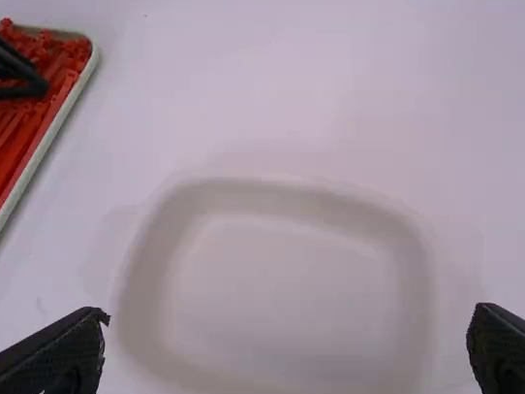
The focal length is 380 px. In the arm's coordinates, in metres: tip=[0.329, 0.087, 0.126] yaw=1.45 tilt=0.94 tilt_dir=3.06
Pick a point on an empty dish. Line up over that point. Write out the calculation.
Empty dish: at (285, 281)
Spot straight below the gripper: (305, 362)
Error right in the picture ~ -0.012 m
Error up in the picture ~ 0.051 m
Picture right, in the arm's axes = (cos(yaw), sin(yaw)) = (cos(1.45), sin(1.45)) = (0.121, 0.993)
Picture up, in the arm's axes = (-sin(yaw), cos(yaw)) = (-0.993, 0.121)
Move = error right * picture right + error up * picture up = -0.012 * (0.121, 0.993) + 0.051 * (-0.993, 0.121) = (-0.052, -0.006) m
New position = tip + move = (0.329, 0.087) + (-0.052, -0.006) = (0.277, 0.081) m
Length of the move = sqrt((-0.052)**2 + (-0.006)**2) = 0.052 m
Lined up before moving (within 0.02 m)? 0.052 >= 0.02, so no
